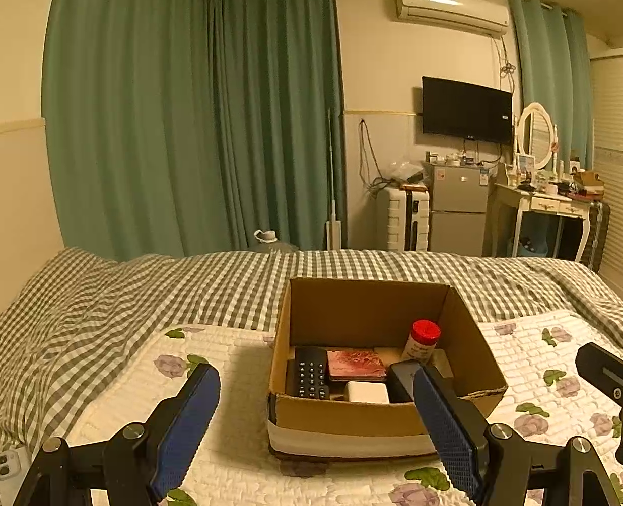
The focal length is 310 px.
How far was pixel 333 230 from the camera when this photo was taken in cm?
236.8

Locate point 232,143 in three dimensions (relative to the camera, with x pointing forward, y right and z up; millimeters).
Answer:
(2208, -591, 838)

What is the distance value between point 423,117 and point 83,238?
210.2cm

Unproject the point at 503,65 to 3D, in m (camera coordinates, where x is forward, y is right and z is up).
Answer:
(1.749, 1.471, 1.524)

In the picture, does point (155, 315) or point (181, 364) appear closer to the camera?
point (181, 364)

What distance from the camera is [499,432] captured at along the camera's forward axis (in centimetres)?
6.3

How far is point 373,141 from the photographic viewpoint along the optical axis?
210.7 centimetres

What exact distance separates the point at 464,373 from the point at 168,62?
187.9 centimetres

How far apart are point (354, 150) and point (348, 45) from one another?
2.731 feet

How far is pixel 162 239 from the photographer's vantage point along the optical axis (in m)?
1.431

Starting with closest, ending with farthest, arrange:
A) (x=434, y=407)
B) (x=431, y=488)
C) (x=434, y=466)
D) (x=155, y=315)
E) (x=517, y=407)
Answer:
1. (x=434, y=407)
2. (x=431, y=488)
3. (x=434, y=466)
4. (x=517, y=407)
5. (x=155, y=315)

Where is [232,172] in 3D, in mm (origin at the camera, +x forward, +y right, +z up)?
(2251, -594, 614)

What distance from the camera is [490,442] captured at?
6.1cm

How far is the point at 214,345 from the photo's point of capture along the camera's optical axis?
1.322 ft

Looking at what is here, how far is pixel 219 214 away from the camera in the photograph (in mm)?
2211

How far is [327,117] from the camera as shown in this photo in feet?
7.048

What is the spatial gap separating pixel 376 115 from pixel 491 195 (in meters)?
1.028

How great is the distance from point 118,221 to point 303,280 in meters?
1.112

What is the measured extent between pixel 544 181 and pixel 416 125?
39.99 inches

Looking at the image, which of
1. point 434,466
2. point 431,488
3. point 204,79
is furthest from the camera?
point 204,79

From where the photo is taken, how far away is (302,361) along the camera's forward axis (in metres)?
0.367

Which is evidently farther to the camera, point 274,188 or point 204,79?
point 274,188

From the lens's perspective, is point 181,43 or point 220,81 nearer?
point 181,43
